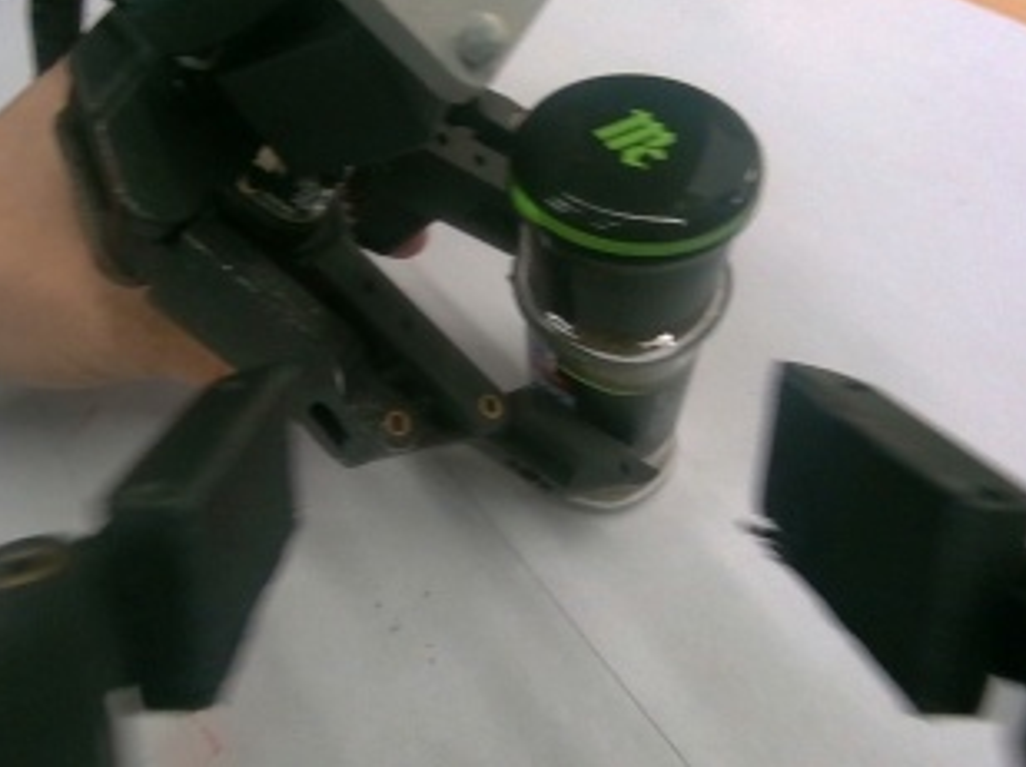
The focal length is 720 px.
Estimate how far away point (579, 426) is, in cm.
15.4
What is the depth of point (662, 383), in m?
0.14
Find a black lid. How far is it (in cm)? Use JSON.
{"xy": [639, 164], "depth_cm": 11.2}
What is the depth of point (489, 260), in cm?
24.7
